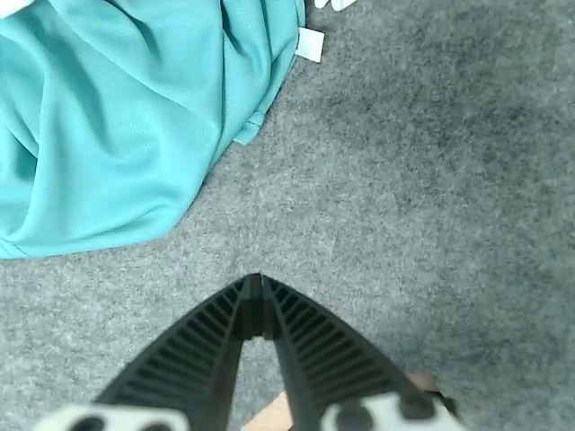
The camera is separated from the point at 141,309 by 0.230 m.
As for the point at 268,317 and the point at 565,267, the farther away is the point at 565,267.
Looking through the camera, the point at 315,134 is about 0.199 m away.
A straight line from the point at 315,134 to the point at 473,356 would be 0.156 m long.
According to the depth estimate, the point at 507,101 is 0.193 m from the camera.
